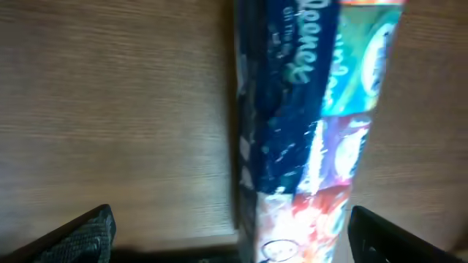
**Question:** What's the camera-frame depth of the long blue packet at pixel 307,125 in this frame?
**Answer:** 12.5 cm

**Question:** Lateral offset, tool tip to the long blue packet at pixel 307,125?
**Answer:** right 4.0 cm

